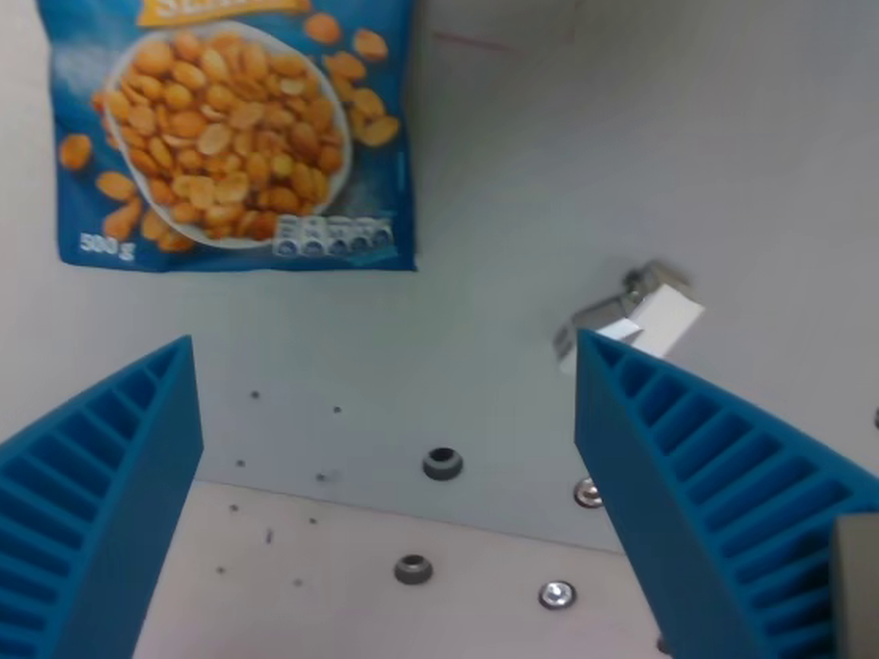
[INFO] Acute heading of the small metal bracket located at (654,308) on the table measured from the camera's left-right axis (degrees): 38
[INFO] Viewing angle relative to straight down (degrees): 27
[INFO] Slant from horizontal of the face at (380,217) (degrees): 14
